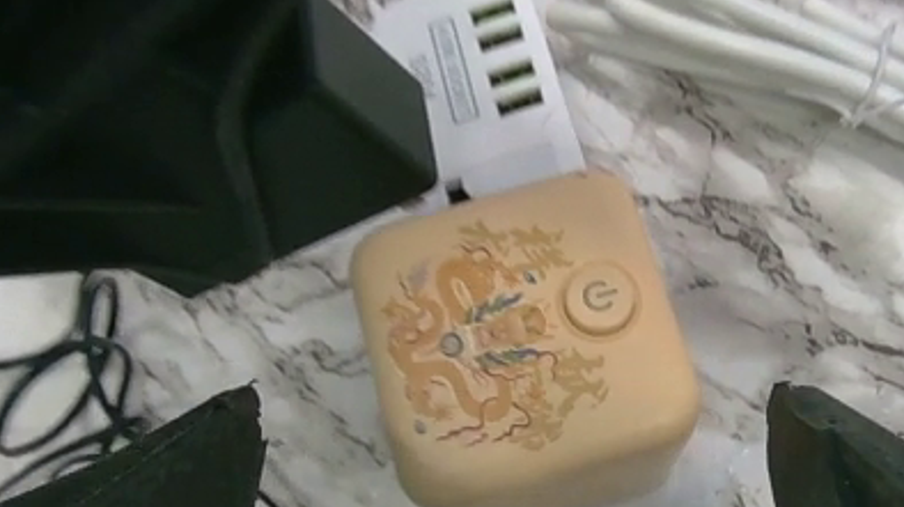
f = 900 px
Is the white power strip at <471, 37> within 4 centimetres of the gripper's line of approach? Reply YES or NO. YES.
Looking at this photo, what's the depth of the white power strip at <471, 37>? Roughly is fine. Say it as you would aloud. Twenty-six centimetres.
